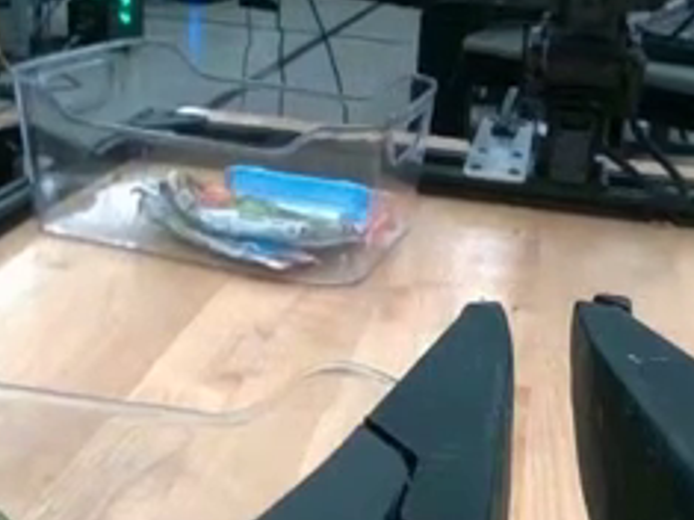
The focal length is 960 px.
[request] Find the distance between the spot at (677, 69) and the camera. Use a full sentence.
[reply] The range from the camera to the spot at (677, 69) is 39.5in.
[request] Find the distance between the spot at (16, 299) and the camera. Use a full sentence.
[reply] The range from the camera to the spot at (16, 299) is 22.3in.
[request] Find the distance between the spot at (435, 190) and the camera. Use a full sentence.
[reply] The range from the camera to the spot at (435, 190) is 30.8in.
